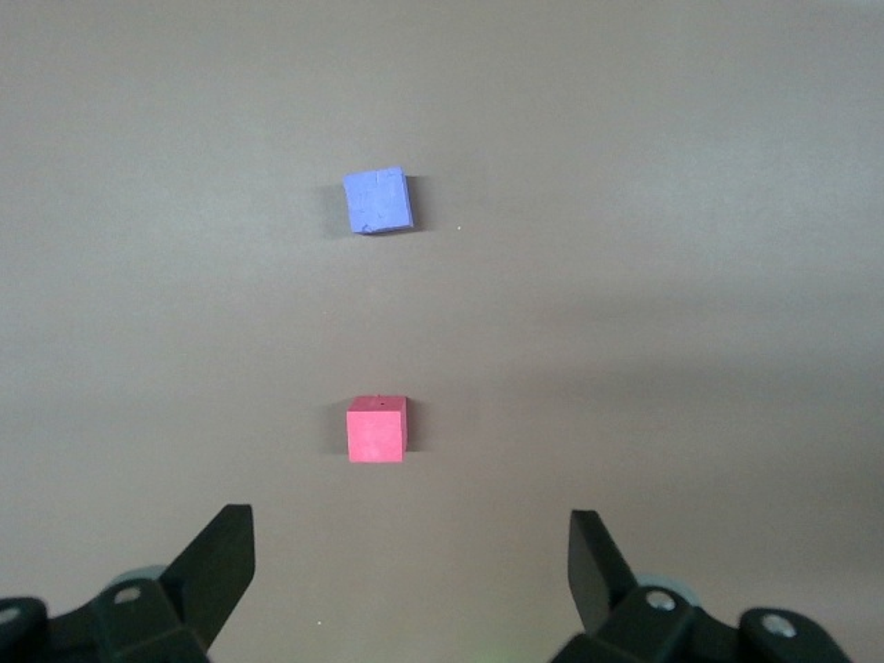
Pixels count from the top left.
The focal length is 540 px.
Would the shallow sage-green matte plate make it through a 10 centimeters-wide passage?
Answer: This photo doesn't show any shallow sage-green matte plate.
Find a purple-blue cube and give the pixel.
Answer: column 376, row 203
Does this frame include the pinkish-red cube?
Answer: yep
